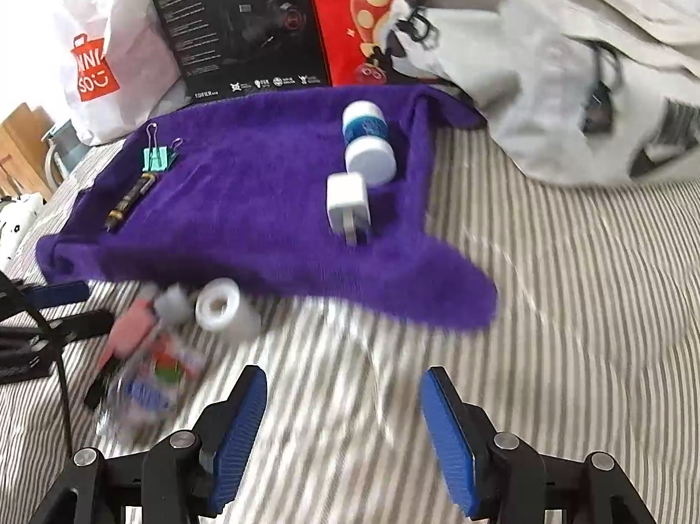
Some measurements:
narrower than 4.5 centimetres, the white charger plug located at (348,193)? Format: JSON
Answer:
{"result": true}
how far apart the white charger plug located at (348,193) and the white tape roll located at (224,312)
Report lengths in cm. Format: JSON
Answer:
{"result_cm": 10.4}
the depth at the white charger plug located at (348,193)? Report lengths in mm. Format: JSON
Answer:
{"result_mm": 211}
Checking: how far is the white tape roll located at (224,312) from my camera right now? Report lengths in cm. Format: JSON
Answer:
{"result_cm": 18.0}
